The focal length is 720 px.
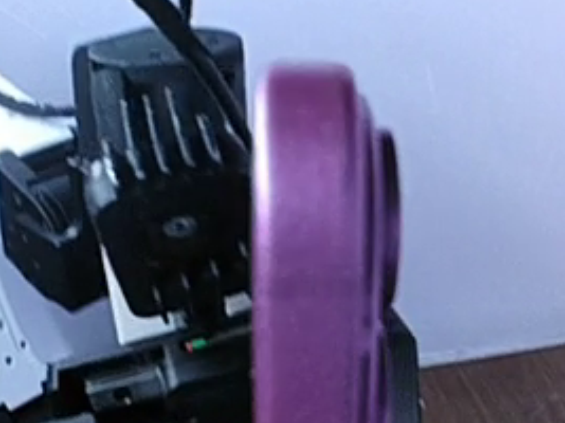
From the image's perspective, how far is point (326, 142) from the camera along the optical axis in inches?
2.23

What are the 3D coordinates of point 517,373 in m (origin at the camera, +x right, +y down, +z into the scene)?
(0.267, 0.185, 0.776)

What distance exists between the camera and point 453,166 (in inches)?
29.94

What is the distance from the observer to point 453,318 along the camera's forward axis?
84.6cm

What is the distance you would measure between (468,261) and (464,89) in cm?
20.7

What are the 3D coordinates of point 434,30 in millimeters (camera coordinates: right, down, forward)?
(152, -181, 692)

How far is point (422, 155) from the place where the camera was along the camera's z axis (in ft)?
2.459

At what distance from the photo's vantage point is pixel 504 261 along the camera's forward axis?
0.825 metres

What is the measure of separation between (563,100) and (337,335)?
767 millimetres

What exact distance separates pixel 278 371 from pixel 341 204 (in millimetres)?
15

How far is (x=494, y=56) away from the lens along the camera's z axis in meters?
0.714

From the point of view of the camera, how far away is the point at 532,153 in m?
0.771

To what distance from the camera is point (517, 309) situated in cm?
85.9

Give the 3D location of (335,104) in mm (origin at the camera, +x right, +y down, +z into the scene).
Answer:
(4, -9, 57)

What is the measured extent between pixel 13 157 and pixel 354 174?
0.988ft

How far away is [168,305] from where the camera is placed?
0.737ft
